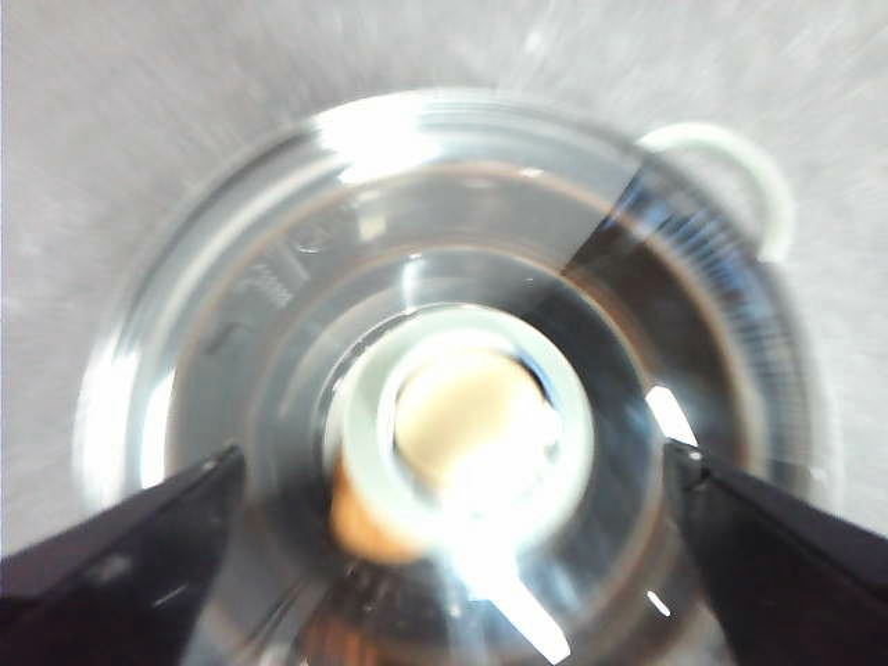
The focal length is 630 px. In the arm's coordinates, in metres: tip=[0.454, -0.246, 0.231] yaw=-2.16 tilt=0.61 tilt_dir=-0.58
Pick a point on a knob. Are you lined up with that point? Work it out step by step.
Knob: pixel (466, 430)
Spot straight below the gripper: (455, 466)
Offset right in the image ~ 0.003 m
Offset up in the image ~ 0.009 m
Image right, in the arm's axes = (cos(yaw), sin(yaw)) = (cos(-2.16), sin(-2.16)) = (-0.556, -0.831)
Image up, in the arm's axes = (-sin(yaw), cos(yaw)) = (0.831, -0.556)
Move = offset right * image right + offset up * image up = 0.003 * (-0.556, -0.831) + 0.009 * (0.831, -0.556) = (0.006, -0.007) m
Target = tip + move = (0.454, -0.246) + (0.006, -0.007) = (0.460, -0.253) m
Length of the move = sqrt(0.006**2 + (-0.007)**2) = 0.009 m
Lined up (within 0.02 m)? 0.009 < 0.02, so yes
